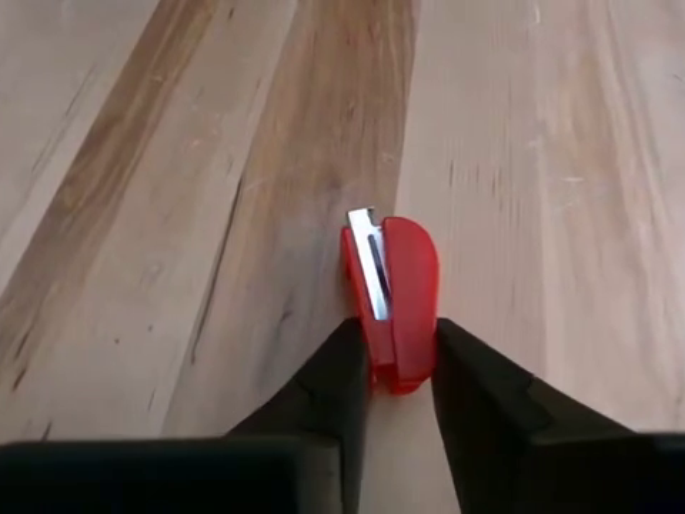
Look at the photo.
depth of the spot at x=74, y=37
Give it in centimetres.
14.4 cm.
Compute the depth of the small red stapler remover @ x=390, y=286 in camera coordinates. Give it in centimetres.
10.4 cm.
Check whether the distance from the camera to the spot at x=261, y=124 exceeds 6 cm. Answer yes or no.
Yes.
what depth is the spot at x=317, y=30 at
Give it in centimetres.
15.8 cm.
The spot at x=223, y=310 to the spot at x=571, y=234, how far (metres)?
0.101 m.
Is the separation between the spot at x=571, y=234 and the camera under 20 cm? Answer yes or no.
Yes.
